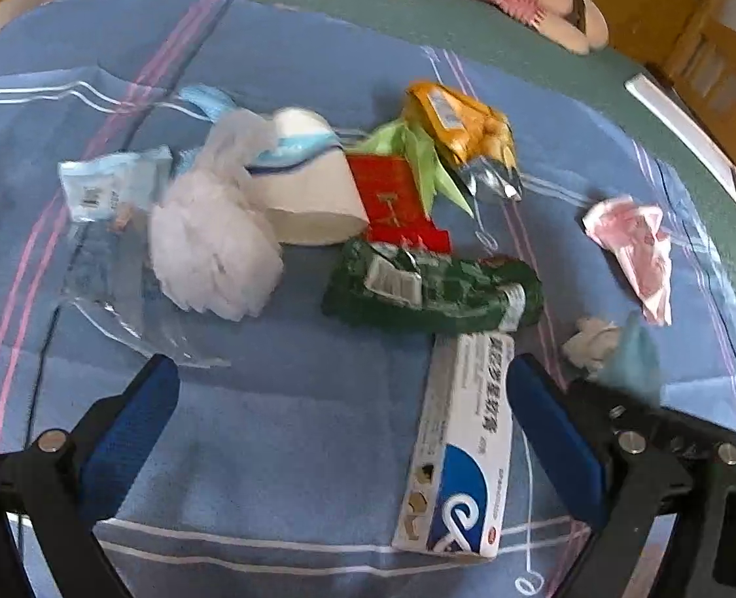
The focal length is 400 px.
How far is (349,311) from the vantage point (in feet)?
0.69

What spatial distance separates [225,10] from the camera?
389 millimetres

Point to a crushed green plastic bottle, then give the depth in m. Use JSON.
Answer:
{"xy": [432, 289], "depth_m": 0.215}

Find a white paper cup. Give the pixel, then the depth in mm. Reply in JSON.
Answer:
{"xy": [308, 191], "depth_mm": 229}

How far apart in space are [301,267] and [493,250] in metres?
0.15

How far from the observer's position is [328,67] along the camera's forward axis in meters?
0.37

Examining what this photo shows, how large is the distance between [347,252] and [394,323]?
0.04m

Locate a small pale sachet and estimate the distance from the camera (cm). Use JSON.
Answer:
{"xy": [115, 184], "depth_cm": 20.2}

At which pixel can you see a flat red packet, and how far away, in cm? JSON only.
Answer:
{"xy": [390, 204], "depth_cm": 25.2}

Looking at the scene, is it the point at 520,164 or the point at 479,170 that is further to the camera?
the point at 520,164

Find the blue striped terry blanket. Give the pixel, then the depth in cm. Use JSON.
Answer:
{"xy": [259, 446], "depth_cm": 18.2}

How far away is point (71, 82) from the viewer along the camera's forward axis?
0.25 meters

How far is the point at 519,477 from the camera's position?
212mm

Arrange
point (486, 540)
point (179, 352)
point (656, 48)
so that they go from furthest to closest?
point (656, 48), point (179, 352), point (486, 540)

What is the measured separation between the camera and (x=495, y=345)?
0.23 metres

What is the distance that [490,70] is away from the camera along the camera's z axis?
1.652 feet

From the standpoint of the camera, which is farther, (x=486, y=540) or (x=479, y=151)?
(x=479, y=151)

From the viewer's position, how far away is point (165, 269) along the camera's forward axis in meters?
0.17

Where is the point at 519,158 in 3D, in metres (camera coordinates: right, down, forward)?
(0.163, -0.144, 0.387)

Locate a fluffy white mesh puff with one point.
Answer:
(213, 243)

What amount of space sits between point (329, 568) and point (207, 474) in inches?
2.88

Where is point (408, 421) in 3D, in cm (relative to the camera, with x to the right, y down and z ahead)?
(2.2, 6.7, 21.3)

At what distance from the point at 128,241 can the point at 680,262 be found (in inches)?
22.87
